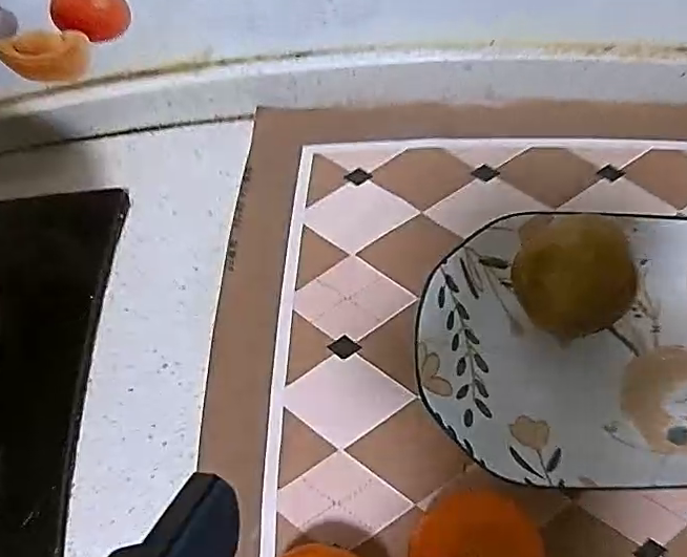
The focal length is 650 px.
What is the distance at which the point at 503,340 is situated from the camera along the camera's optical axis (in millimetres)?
352

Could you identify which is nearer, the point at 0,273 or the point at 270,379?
the point at 270,379

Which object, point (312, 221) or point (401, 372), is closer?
point (401, 372)

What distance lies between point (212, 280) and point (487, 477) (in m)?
0.213

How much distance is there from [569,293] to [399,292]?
0.371 feet

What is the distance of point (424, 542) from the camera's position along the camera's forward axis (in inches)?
10.98

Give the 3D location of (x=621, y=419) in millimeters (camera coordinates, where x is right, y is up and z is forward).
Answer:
(148, -77, 319)

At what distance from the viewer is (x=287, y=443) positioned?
35.8 centimetres

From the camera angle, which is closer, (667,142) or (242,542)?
(242,542)

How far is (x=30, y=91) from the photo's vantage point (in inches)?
18.77

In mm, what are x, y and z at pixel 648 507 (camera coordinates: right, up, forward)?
(160, -124, 301)

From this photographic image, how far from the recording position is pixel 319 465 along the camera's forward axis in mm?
349

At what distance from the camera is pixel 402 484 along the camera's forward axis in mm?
335

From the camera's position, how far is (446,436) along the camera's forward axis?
13.48 inches

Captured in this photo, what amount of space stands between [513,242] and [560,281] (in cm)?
6.4

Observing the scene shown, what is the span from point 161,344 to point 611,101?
13.89 inches

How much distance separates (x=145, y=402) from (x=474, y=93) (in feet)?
0.994

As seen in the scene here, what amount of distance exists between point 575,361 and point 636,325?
43 mm

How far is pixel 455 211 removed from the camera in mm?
406

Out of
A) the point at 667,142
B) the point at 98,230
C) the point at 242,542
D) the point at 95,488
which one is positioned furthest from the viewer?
the point at 98,230

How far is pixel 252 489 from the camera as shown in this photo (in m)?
0.350

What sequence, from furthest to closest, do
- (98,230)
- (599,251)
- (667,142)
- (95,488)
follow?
(98,230), (667,142), (95,488), (599,251)

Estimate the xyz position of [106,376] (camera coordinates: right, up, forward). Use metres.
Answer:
(-0.157, -0.062, 0.400)
